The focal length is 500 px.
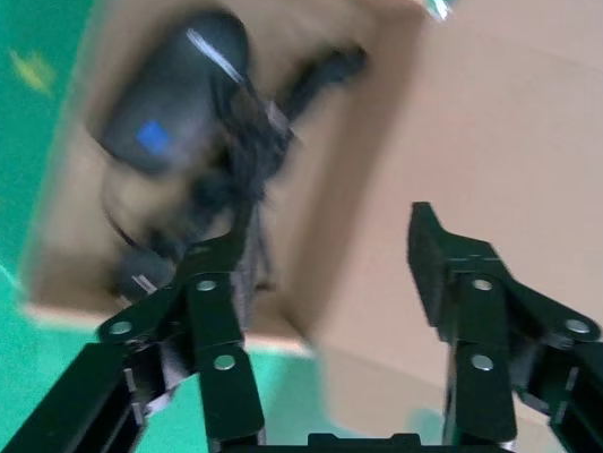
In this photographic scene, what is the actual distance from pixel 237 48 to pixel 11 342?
203 millimetres

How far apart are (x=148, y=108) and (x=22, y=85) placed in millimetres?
60

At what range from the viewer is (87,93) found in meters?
0.256

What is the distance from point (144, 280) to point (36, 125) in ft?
0.326

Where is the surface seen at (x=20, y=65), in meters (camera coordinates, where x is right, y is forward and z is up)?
(-0.137, 0.238, 0.079)

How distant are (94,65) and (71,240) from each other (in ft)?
0.311

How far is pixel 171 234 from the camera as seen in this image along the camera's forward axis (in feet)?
0.968

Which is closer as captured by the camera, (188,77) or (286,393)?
(188,77)

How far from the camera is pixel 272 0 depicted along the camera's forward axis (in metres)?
0.289

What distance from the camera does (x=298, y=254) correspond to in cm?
34.5

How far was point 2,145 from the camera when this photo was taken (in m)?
0.244

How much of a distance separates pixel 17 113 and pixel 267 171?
0.136 meters

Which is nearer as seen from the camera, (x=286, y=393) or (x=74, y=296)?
(x=74, y=296)

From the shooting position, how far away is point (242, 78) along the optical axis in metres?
0.279

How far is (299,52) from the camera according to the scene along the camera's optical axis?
0.305 metres

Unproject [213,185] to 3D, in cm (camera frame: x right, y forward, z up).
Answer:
(-5.2, 29.4, 2.5)

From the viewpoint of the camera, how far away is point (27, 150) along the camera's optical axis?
9.82 inches

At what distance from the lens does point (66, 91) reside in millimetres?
251

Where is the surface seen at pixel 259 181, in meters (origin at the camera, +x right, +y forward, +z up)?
(-0.025, 0.301, 0.027)

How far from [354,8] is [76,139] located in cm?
18.5
